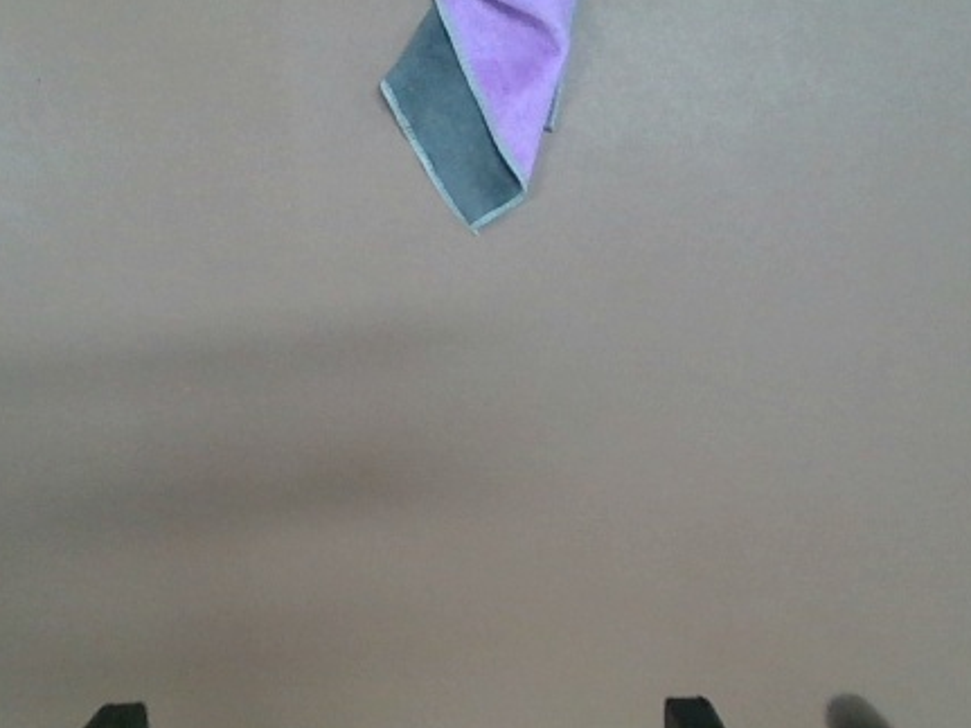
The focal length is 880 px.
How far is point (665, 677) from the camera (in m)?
0.683
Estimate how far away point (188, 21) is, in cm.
57.8
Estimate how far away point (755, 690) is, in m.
0.683
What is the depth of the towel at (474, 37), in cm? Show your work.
True size: about 10.2 cm
Endpoints: (417, 31), (569, 48)
Size in pixels = sqrt((569 - 417)^2 + (48 - 31)^2) = 153 px
Distance = focal length * true size / size in pixels = 880 * 10.2 / 153 = 58.7 cm
